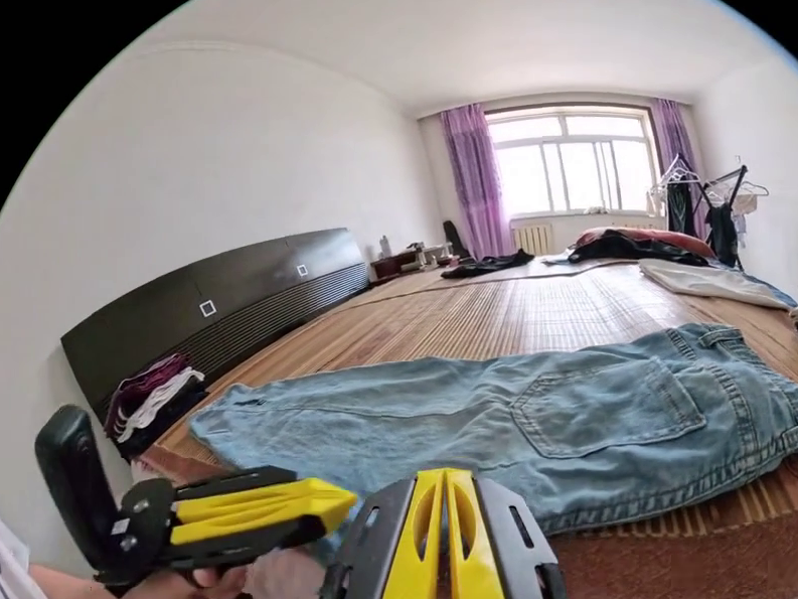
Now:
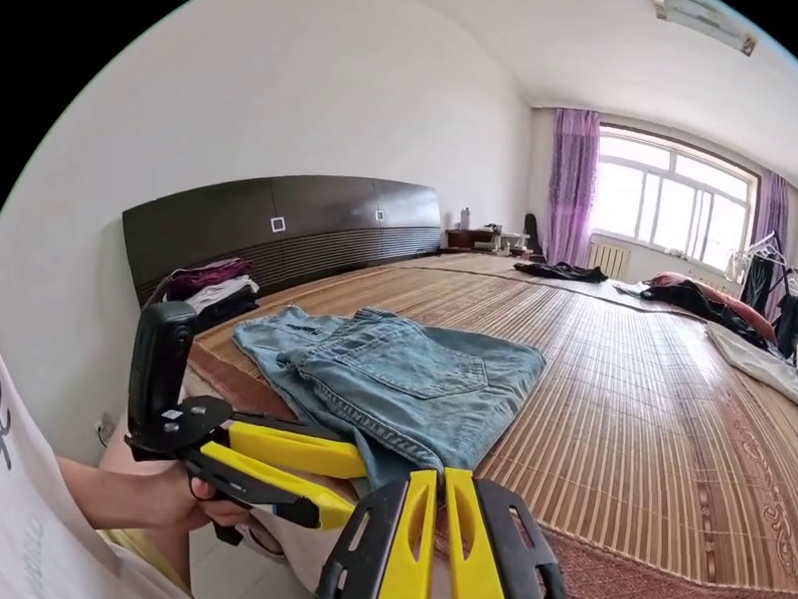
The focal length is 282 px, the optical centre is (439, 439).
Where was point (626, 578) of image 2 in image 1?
[613, 559]
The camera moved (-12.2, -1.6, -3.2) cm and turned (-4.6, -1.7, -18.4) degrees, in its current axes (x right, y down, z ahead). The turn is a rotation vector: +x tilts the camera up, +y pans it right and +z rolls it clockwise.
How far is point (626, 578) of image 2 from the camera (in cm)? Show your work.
In image 1: (613, 559)
Lens distortion: too large to triangulate
Estimated depth ≈ 39.7 cm
